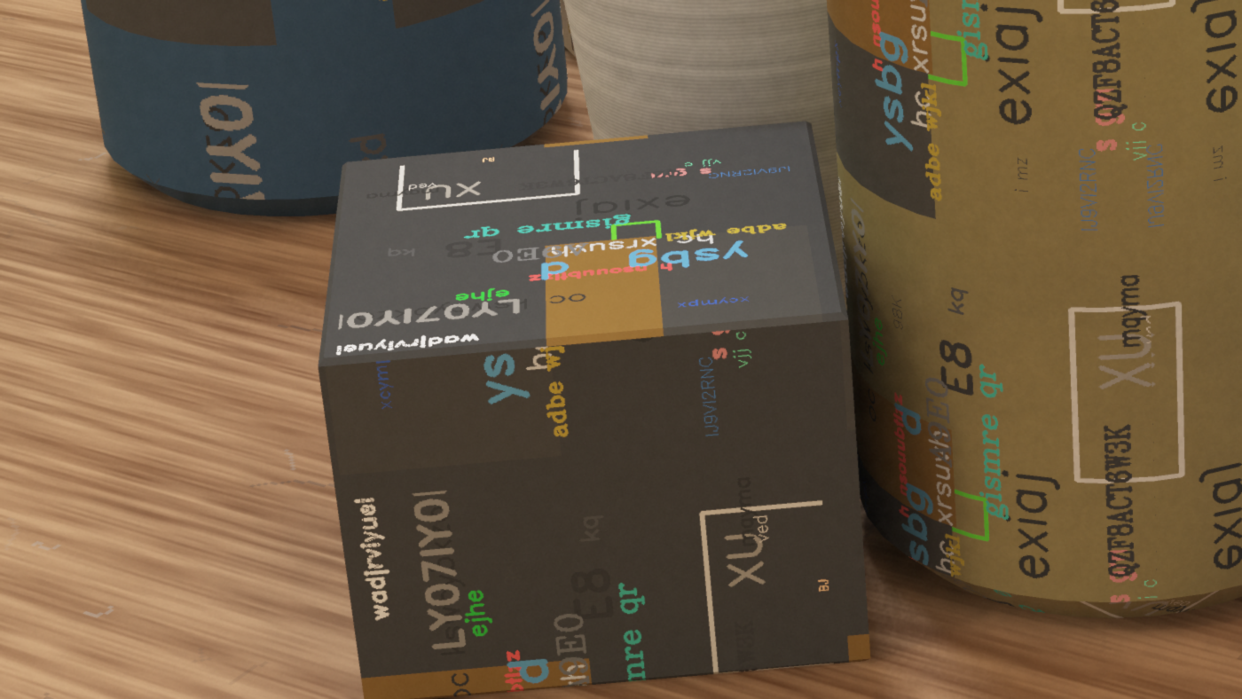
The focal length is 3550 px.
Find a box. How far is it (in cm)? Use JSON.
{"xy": [593, 414], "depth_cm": 46.0}
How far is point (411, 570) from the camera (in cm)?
46.9
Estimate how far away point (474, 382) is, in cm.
45.8
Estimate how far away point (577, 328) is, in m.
0.46
